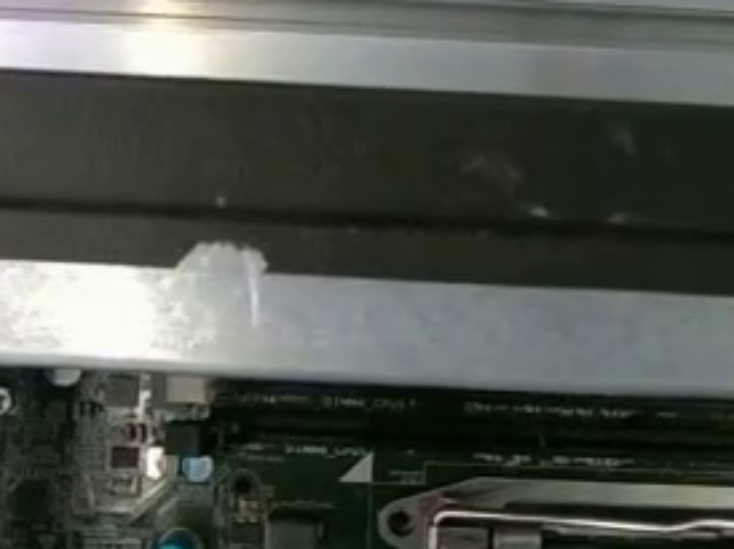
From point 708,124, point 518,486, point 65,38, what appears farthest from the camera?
point 65,38

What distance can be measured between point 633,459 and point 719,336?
156 mm

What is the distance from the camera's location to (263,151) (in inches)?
2.59

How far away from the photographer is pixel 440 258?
0.07 meters

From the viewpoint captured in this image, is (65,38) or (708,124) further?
(65,38)

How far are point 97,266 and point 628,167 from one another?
0.110ft

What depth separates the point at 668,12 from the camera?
238mm

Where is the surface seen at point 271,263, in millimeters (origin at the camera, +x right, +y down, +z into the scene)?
(-6, -1, 68)

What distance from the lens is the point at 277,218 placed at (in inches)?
2.64

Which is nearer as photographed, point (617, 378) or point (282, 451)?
point (617, 378)

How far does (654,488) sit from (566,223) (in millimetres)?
164

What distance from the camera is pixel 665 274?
66 mm

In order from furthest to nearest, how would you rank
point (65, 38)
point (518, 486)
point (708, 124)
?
point (65, 38) > point (518, 486) > point (708, 124)

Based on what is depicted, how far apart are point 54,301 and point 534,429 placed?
0.525 feet

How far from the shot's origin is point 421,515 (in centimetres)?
21.9

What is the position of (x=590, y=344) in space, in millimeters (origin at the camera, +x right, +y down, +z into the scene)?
(14, 4, 67)

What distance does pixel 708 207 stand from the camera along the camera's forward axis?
6.5 cm

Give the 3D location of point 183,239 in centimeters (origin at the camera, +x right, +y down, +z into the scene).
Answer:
(-1.1, -0.2, 6.8)

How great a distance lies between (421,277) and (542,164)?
1.0cm

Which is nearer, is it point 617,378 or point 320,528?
point 617,378

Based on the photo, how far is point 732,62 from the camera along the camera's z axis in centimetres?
23.9

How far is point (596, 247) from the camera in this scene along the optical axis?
0.07 m
